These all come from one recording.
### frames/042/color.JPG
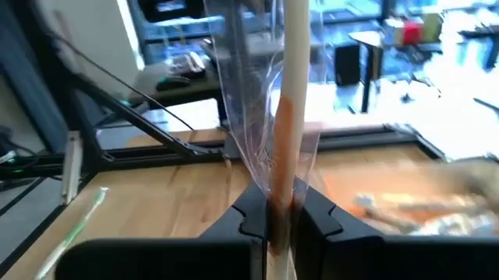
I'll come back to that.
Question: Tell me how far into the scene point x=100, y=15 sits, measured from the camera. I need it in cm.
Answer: 292.5 centimetres.

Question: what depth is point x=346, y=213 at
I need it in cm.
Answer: 6.8 centimetres.

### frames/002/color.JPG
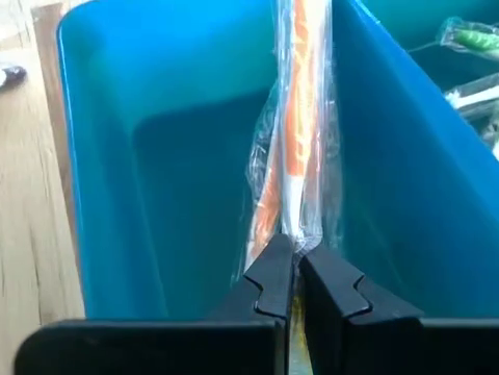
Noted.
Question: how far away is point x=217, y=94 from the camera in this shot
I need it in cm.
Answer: 20.1 centimetres.

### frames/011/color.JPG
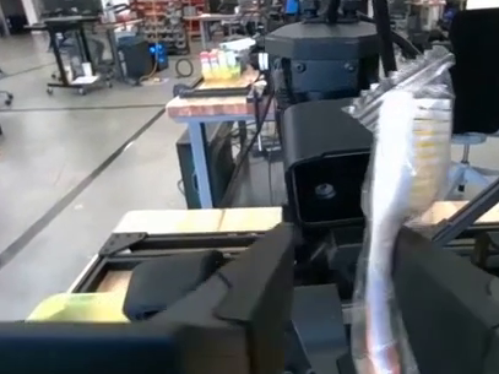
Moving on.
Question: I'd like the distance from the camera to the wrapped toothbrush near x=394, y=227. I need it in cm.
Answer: 9.8 centimetres.

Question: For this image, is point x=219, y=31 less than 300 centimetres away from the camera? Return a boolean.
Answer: False

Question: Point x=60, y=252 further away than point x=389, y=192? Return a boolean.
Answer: True

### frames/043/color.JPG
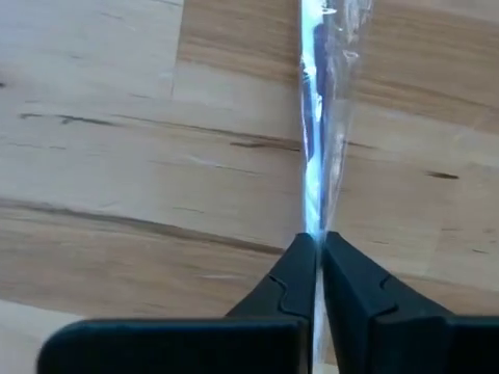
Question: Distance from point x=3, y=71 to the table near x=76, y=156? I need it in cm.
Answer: 3.4 centimetres.

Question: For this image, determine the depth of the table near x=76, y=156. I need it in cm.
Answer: 11.7 centimetres.

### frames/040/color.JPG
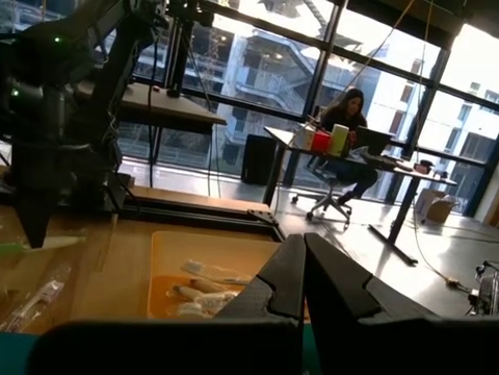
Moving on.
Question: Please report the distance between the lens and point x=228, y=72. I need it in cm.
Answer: 340.1 centimetres.

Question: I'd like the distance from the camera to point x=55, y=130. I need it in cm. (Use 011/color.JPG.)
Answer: 422.1 centimetres.

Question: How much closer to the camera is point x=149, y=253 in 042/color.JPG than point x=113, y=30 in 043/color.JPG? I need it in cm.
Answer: 7.2 centimetres.

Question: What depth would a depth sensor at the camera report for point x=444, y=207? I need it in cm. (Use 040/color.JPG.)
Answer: 378.8 centimetres.

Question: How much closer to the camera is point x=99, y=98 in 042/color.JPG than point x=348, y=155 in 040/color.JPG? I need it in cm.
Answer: 195.6 centimetres.

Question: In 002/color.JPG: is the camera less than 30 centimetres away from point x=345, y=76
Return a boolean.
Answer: True

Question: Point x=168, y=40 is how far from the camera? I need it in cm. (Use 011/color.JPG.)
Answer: 556.4 centimetres.

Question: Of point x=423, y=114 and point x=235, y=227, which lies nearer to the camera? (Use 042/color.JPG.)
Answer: Point x=235, y=227.

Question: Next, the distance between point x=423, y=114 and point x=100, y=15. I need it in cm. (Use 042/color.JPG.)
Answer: 377.5 centimetres.

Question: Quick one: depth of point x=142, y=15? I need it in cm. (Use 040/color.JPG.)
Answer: 60.6 centimetres.

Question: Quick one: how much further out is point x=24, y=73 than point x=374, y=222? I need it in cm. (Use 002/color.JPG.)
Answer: 5.6 centimetres.

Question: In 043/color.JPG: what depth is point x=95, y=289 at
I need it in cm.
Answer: 12.7 centimetres.

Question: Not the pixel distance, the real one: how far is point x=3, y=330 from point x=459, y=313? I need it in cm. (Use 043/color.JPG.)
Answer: 16.6 centimetres.

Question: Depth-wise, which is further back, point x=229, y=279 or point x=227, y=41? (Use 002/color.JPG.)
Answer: Point x=227, y=41.

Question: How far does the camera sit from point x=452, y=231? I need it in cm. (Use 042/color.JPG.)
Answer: 31.2 centimetres.

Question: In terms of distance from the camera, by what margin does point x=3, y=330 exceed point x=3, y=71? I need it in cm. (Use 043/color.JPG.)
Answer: 2.2 centimetres.

